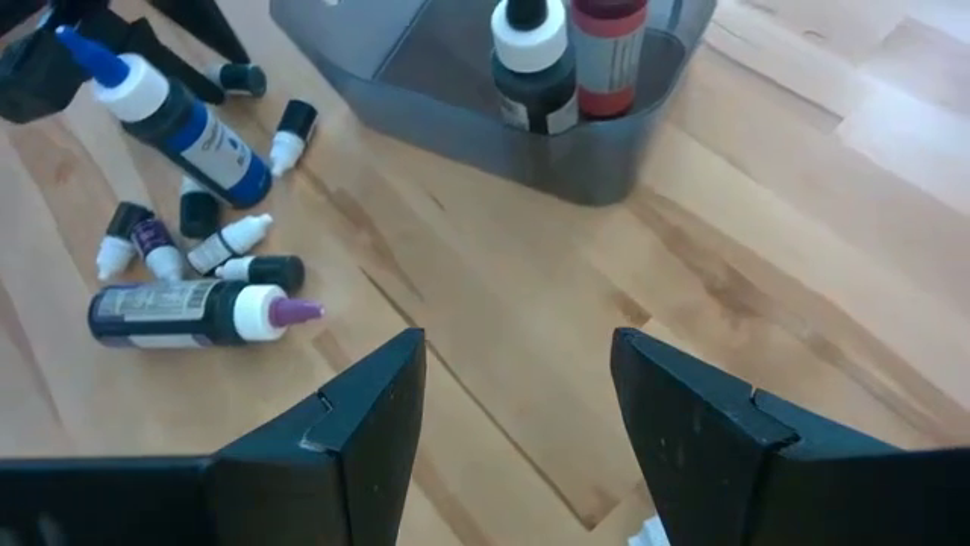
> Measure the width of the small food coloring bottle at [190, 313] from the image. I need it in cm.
around 3.3 centimeters
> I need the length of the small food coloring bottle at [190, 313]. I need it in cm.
around 11.6 centimeters
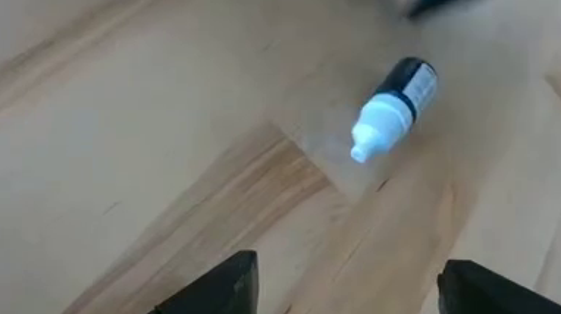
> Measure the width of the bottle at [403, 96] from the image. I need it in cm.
around 1.8 centimeters
